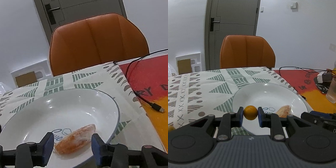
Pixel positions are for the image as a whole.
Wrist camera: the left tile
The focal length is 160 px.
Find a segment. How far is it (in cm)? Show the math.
Location: (75, 142)
Edges: (55, 151), (95, 131)
Size in the image = sqrt((95 - 55)^2 + (151 - 131)^2) = 45 px
Real size ≈ 6.8 cm
Depth = focal length * real size / size in the image = 160 * 6.8 / 45 = 24.2 cm
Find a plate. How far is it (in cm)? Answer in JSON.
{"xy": [67, 107], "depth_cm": 32.0}
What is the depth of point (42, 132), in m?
0.291
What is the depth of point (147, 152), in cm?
7.9
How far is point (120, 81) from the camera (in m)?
0.348
